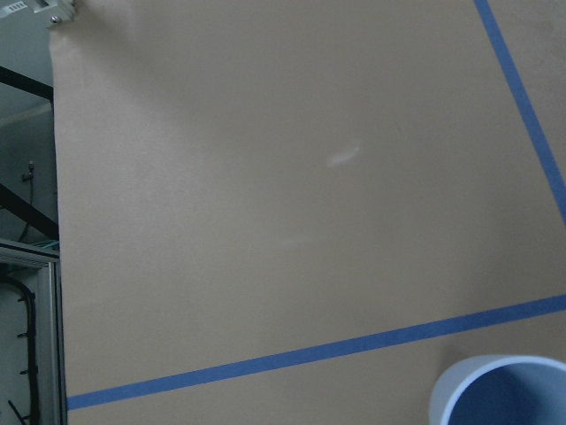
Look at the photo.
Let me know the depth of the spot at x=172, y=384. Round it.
32 cm

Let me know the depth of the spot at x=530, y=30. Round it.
33 cm

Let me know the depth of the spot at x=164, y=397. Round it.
31 cm

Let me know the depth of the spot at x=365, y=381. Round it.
29 cm

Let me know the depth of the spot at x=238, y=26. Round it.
38 cm

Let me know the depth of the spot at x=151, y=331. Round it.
33 cm

